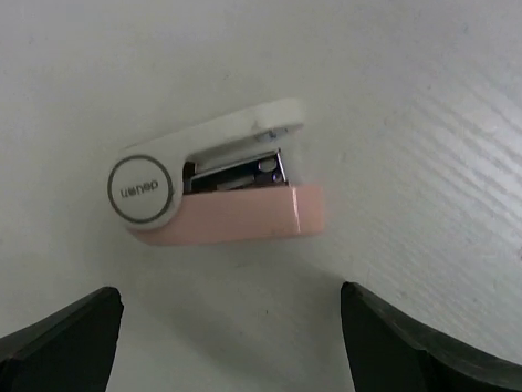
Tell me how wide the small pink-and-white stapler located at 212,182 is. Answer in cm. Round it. 4 centimetres
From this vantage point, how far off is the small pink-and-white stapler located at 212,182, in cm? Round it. 14 centimetres
